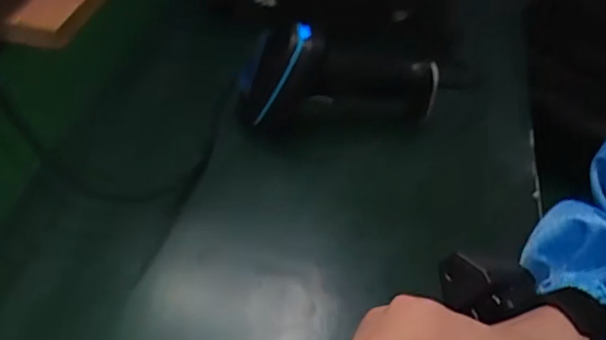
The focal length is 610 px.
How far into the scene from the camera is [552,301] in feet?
1.123

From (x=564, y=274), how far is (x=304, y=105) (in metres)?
0.251

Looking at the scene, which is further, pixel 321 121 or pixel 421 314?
pixel 321 121

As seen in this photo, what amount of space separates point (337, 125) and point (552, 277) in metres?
0.224

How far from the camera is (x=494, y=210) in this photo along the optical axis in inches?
24.61

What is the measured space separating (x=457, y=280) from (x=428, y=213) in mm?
230

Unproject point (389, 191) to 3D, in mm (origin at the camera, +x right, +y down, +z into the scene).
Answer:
(80, 20, 565)

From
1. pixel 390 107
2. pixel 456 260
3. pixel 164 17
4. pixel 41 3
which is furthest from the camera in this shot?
pixel 41 3

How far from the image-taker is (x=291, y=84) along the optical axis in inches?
20.00

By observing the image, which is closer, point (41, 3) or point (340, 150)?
point (340, 150)

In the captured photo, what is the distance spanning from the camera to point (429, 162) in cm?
57.5

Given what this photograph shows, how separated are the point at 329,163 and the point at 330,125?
33 millimetres

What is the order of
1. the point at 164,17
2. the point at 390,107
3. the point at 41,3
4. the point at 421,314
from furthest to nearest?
1. the point at 41,3
2. the point at 164,17
3. the point at 390,107
4. the point at 421,314

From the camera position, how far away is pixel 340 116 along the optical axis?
540 millimetres

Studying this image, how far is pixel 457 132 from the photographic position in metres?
0.582

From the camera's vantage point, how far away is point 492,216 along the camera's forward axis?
62.7 cm

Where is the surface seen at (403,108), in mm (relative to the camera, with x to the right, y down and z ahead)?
(91, -56, 551)

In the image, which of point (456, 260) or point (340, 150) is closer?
point (456, 260)

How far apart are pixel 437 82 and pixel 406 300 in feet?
1.028

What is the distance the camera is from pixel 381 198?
567mm

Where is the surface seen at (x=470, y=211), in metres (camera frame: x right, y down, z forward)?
(0.167, 0.042, 0.612)

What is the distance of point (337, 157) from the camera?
1.767 feet
